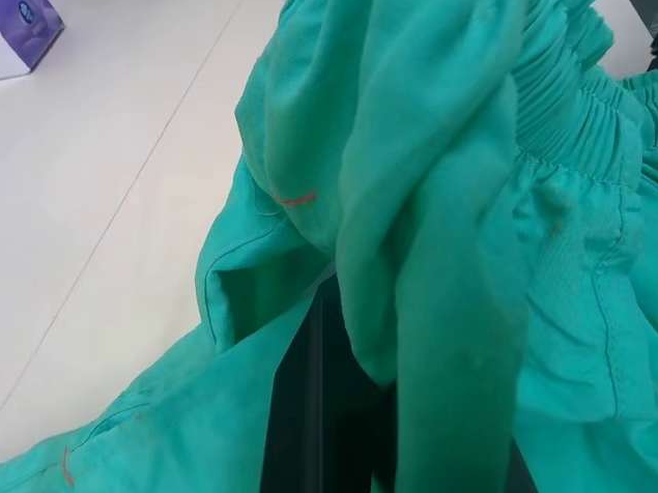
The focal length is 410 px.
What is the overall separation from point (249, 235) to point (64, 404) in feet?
0.598

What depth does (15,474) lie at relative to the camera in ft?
0.522

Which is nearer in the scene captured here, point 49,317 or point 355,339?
point 355,339

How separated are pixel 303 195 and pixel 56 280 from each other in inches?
10.16

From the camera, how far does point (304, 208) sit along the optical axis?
0.078 meters

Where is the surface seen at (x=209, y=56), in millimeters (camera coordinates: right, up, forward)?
(-120, 192, 412)

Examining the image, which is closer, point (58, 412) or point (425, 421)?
point (425, 421)

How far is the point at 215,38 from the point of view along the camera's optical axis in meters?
0.434

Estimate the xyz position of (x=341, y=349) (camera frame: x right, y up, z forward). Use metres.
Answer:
(0.002, -0.017, 0.066)

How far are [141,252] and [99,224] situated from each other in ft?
0.170

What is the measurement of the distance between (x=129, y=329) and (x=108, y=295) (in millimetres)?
33

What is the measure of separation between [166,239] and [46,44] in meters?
0.392

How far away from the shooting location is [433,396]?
67 mm

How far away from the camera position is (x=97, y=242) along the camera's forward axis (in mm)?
280

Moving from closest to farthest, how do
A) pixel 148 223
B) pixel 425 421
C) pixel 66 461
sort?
pixel 425 421
pixel 66 461
pixel 148 223

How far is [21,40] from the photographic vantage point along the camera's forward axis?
1.464 feet

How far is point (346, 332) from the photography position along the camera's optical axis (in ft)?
0.224

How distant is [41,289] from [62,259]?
0.024 m

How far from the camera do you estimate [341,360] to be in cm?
6.5

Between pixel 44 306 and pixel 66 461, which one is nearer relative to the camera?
pixel 66 461

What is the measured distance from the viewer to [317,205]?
0.252 ft

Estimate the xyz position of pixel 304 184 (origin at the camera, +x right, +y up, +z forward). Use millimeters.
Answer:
(-5, 11, 75)

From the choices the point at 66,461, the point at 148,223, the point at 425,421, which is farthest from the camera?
the point at 148,223
